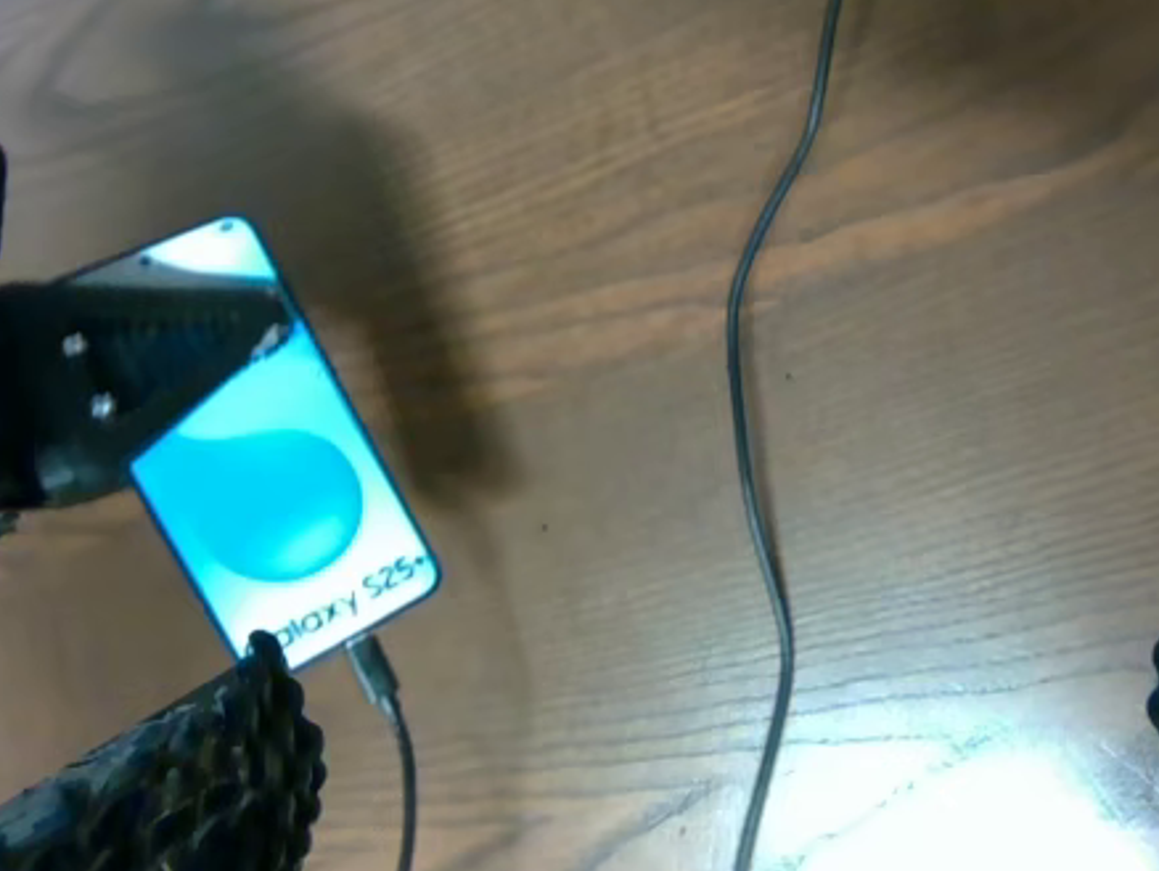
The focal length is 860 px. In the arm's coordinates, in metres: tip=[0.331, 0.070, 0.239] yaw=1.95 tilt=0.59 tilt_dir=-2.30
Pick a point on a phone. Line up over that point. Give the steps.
Phone: pixel (268, 488)
Spot straight below the gripper: (890, 543)
Offset right in the image ≈ -0.206 m
Offset up in the image ≈ 0.021 m
Image right, in the arm's axes = (cos(yaw), sin(yaw)) = (cos(1.95), sin(1.95)) = (-0.370, 0.929)
Image up, in the arm's axes = (-sin(yaw), cos(yaw)) = (-0.929, -0.370)
Move = offset right × image right + offset up × image up = -0.206 × (-0.370, 0.929) + 0.021 × (-0.929, -0.370) = (0.057, -0.199) m
New position = tip + move = (0.331, 0.070) + (0.057, -0.199) = (0.388, -0.129) m
Length of the move = √(0.057² + (-0.199)²) = 0.207 m
Lined up before moving (within 0.02 m)? 0.207 ≥ 0.02, so no
